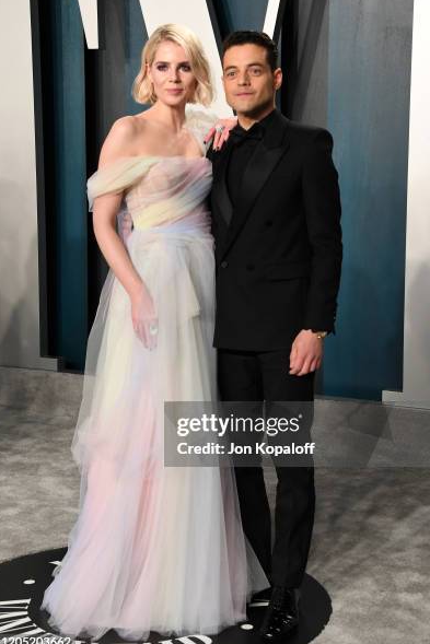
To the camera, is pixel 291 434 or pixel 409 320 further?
pixel 409 320

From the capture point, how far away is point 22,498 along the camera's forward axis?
3.90m

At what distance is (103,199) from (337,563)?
1.53 m

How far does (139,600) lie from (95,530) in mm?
249

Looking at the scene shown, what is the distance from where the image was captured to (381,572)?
10.1ft

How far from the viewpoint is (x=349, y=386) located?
15.5 ft

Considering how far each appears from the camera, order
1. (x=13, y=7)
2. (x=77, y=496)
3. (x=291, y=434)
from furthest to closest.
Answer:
(x=13, y=7), (x=77, y=496), (x=291, y=434)

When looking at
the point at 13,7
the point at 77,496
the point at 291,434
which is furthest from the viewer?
the point at 13,7

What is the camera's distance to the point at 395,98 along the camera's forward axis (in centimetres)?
443

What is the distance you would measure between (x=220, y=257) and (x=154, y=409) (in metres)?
0.49

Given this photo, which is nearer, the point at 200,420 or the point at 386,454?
the point at 200,420

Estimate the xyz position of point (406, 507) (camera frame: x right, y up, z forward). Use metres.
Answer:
(0.81, -0.78, 3.79)

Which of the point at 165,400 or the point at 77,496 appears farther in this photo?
the point at 77,496

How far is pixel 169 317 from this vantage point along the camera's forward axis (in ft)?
8.64

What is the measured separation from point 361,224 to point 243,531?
2.19 metres

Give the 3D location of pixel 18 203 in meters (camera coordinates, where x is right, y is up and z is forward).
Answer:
(-1.19, 0.72, 5.46)

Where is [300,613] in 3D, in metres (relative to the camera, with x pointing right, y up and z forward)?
(0.26, -0.89, 2.74)

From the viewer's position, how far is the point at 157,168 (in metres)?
2.61

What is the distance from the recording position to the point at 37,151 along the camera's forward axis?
5.29 meters

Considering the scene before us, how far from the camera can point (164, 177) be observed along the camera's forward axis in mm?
2610

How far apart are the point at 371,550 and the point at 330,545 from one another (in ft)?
0.49

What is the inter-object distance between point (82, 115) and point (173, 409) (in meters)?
3.02

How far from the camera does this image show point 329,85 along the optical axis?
14.9 feet
